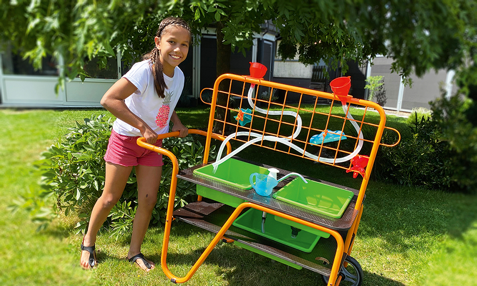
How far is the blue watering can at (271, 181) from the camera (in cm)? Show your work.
Opposite edges: (254, 189), (300, 174)
True size ≈ 28.6 cm
Apparent size = √((300 - 254)² + (189 - 174)²) = 48 px
Focal length ≈ 330 px
Distance from the camera = focal length × true size / apparent size = 330 × 28.6 / 48 = 196.6 cm
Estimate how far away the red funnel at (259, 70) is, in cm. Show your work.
Opposite edges: (249, 69), (267, 69)
True size ≈ 11.2 cm
Apparent size = 267 - 249 = 18 px
Distance from the camera = focal length × true size / apparent size = 330 × 11.2 / 18 = 205.3 cm
